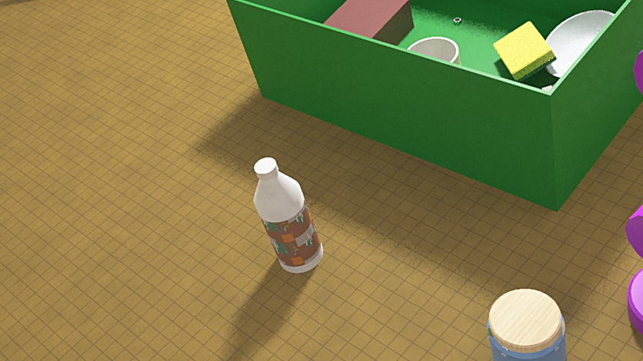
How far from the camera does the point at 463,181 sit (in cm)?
126.2

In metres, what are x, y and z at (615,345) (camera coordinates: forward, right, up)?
(1.014, 0.360, -0.202)

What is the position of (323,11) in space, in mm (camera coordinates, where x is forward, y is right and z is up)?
(1568, 4, 321)

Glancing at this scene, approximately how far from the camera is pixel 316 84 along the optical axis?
1.374 meters

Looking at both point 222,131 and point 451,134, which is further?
point 222,131

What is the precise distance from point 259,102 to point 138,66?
12.99 inches

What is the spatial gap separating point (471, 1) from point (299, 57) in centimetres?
41.5

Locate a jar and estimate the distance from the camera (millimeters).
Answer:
[527, 334], 944 millimeters

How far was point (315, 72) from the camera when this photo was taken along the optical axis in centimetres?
135.0

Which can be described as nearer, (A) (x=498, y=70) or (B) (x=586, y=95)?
(B) (x=586, y=95)

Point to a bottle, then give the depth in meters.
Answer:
(286, 218), 1.132 meters

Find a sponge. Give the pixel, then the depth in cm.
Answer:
[524, 52], 135.0 cm

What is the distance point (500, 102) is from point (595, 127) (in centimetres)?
17.5

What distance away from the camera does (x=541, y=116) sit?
106.4 cm

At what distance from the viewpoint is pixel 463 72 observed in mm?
1106

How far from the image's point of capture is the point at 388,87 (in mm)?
1244

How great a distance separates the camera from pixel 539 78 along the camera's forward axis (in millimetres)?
1378

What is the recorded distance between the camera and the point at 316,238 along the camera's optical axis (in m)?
1.200

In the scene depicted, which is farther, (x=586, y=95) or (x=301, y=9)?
(x=301, y=9)

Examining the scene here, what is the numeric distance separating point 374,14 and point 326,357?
680mm
